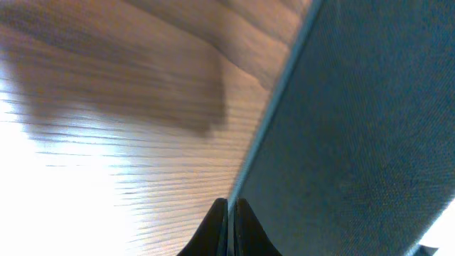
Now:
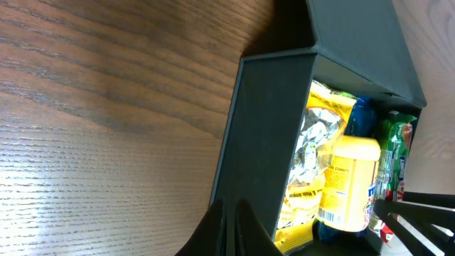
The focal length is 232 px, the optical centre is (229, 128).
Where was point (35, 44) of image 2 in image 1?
out of view
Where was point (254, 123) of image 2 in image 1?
[356, 71]
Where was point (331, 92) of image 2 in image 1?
out of view
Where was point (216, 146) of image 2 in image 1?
[260, 101]
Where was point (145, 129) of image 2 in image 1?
[131, 55]
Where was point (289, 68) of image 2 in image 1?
out of view
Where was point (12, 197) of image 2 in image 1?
out of view
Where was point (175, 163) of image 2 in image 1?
[188, 126]
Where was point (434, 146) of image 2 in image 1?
out of view
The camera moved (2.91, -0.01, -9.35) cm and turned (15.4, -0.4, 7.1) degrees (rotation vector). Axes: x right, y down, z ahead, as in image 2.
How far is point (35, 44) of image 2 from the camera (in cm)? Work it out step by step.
Same point in image 1: out of view, so can't triangulate
Depth by eye ≈ 13.4 cm
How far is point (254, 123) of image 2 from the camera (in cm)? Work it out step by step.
Same point in image 1: (356, 71)
Lens distortion: small
Corrected for the turn = (356, 71) rotated by (-15.4, 0.4, -7.1) degrees = (349, 119)
Disparity in x = 349 - 254 = 95 px
Pixels from centre = 349 - 229 = 120 px
Depth = (focal length · move right - pixels from centre · move ahead) / disparity = (232 · 2.91 - 120 · (-9.35)) / 95 = (675.12 - (-1122)) / 95 = 1797.12 / 95 = 18.9 cm
